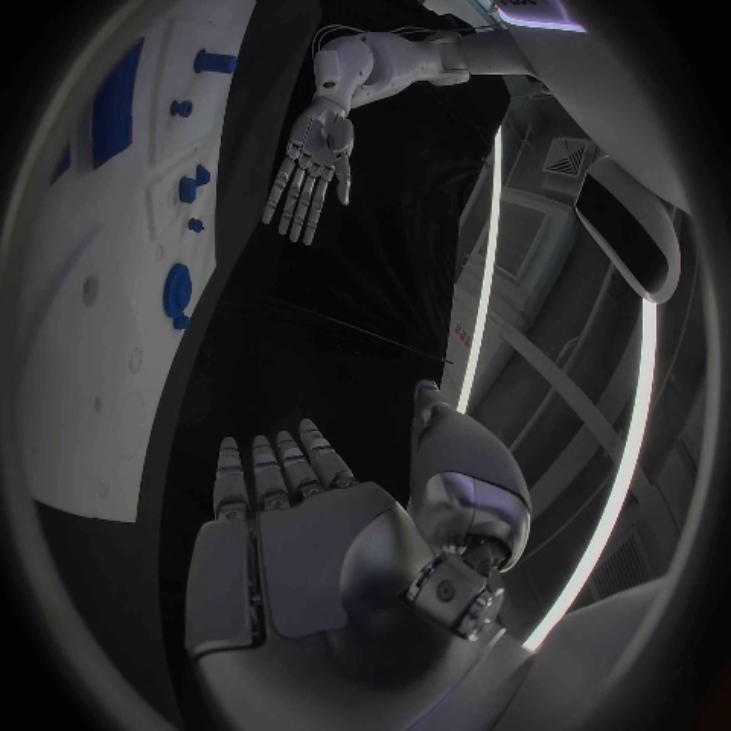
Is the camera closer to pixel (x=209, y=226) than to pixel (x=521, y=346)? yes
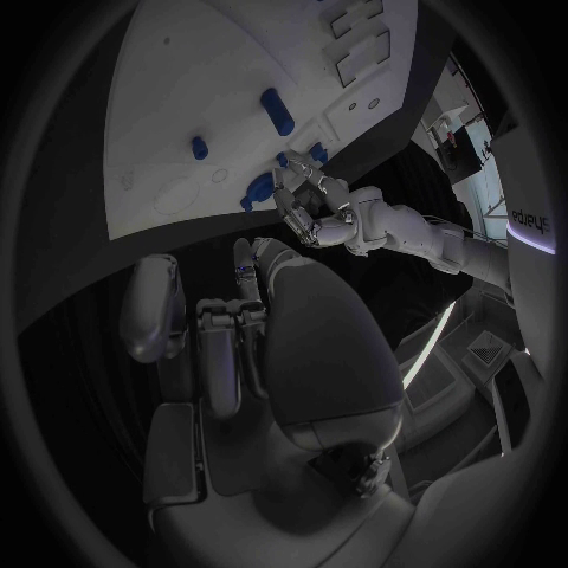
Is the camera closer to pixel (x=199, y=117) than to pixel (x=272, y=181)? yes
